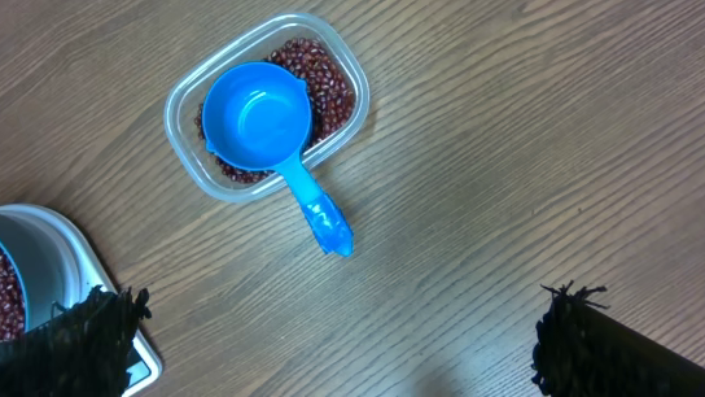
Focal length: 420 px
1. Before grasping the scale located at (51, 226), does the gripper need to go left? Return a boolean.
True
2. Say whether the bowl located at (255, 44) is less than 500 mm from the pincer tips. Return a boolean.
True
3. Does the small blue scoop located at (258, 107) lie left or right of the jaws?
Left.
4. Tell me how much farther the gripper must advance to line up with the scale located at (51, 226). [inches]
About 10.2 in.
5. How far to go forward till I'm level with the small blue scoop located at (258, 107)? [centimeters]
About 28.9 cm.
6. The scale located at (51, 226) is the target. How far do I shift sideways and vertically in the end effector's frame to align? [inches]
10.9 in left; 5.8 in down.
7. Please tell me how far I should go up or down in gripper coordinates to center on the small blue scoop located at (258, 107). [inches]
1.6 in down.
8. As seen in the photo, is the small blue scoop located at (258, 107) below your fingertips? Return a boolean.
False.
